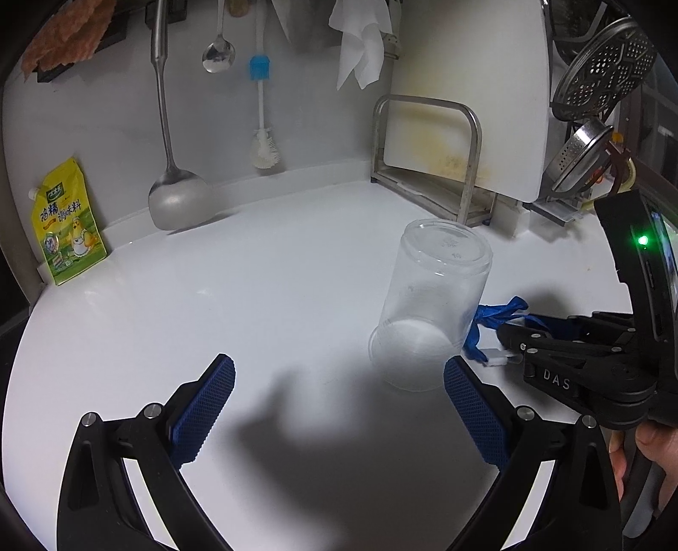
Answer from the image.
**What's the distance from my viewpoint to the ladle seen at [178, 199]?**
11 in

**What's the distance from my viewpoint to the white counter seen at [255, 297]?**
9 in

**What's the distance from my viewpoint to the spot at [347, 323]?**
8 in

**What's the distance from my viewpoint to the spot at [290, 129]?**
14 in

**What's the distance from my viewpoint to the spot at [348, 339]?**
8 in

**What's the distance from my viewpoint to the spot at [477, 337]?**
7 in

